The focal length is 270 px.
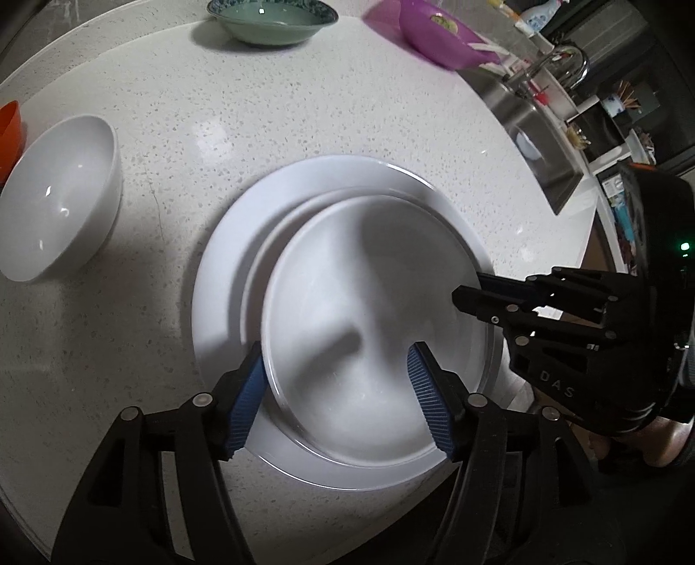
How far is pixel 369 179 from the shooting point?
0.175 meters

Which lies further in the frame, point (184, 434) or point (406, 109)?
point (406, 109)

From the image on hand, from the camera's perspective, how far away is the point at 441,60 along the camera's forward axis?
11.59 inches

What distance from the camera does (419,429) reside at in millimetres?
157

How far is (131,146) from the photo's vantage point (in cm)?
12.8

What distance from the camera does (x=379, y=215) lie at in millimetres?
167

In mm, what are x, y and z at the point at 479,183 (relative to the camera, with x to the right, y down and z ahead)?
(169, -117, 276)

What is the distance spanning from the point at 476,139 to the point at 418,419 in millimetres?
342

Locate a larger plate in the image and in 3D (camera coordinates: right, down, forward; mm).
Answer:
[226, 260], at (-64, -11, 141)

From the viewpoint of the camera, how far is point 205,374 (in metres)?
0.124

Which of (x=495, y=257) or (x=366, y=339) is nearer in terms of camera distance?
(x=366, y=339)

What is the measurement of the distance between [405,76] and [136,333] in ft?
1.202

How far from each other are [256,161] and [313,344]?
12.9cm

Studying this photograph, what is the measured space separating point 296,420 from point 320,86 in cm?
26.1

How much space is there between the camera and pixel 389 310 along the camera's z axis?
18.1cm

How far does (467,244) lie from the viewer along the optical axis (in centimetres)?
19.9

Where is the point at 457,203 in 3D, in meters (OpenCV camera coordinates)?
(0.122, -0.080, 0.251)

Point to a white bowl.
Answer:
(57, 200)

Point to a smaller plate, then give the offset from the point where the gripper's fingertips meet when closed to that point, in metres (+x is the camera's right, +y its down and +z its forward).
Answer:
(369,304), offset (0.020, -0.019, 0.045)

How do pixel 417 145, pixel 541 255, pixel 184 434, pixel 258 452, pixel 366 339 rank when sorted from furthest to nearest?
pixel 541 255 → pixel 417 145 → pixel 366 339 → pixel 258 452 → pixel 184 434
